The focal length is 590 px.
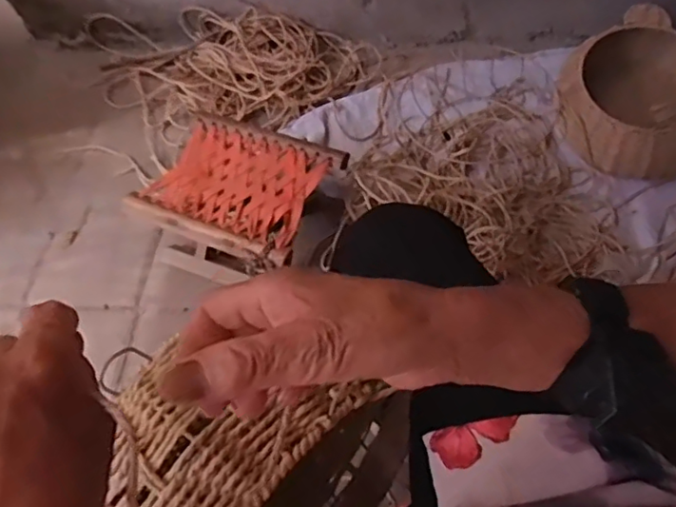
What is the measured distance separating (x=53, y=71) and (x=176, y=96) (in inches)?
15.92

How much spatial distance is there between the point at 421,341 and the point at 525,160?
3.200ft

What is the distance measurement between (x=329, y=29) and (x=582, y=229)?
72.3 cm

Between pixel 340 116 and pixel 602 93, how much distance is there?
594 millimetres

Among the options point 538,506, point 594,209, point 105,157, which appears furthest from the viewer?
point 105,157

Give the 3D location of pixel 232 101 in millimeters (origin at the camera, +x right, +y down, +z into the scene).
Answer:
(-219, -326, 1286)

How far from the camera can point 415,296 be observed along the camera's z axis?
10.29 inches

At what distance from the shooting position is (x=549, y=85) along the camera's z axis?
1.165 metres

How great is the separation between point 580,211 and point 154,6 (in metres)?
1.033

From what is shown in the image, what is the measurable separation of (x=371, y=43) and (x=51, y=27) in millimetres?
740

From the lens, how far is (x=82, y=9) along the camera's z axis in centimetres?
139.6

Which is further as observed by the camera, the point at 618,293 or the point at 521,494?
the point at 521,494

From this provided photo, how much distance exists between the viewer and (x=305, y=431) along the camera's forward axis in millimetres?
389

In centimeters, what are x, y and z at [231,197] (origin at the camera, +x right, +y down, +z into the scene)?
(-16.4, -9.0, 96.6)

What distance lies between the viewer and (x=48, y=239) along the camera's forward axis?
122.0 centimetres

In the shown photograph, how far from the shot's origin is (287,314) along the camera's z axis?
27.0 cm

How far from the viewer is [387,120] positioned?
4.079ft

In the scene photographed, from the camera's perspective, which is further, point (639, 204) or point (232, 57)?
point (232, 57)

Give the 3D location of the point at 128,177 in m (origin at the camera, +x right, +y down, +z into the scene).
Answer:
(-0.408, -0.153, 1.239)

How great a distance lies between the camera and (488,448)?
42.5 cm

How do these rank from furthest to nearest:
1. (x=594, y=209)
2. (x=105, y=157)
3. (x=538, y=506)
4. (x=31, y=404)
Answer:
1. (x=105, y=157)
2. (x=594, y=209)
3. (x=538, y=506)
4. (x=31, y=404)

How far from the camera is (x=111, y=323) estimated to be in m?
1.110

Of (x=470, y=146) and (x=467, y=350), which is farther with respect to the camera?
(x=470, y=146)
